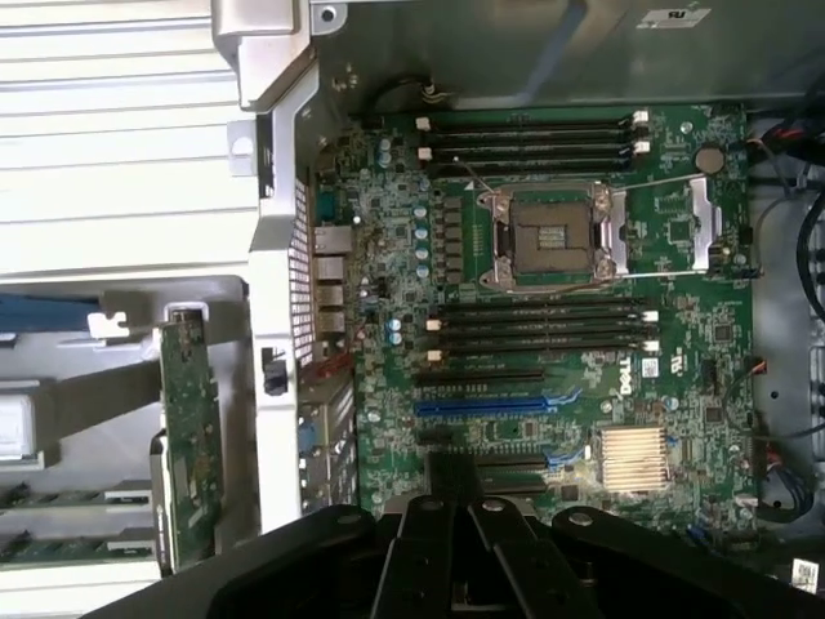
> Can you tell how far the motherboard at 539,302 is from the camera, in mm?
Somewhere near 354 mm.
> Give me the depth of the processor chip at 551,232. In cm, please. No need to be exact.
The depth is 35 cm.
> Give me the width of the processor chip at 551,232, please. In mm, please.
57 mm, roughly.
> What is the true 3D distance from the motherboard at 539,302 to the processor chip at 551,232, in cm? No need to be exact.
Estimated: 5 cm.
